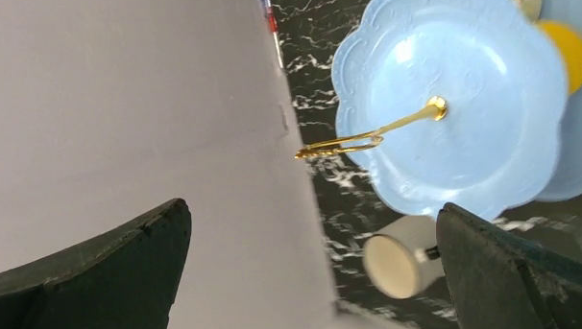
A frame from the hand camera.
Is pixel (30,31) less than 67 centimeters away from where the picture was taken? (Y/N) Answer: Y.
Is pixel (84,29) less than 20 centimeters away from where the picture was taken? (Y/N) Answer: N.
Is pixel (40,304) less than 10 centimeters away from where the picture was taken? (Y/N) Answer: Y.
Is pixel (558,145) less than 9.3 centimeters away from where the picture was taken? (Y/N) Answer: N.
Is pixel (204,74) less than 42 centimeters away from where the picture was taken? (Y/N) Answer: N.
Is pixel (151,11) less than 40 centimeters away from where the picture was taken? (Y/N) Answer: N.
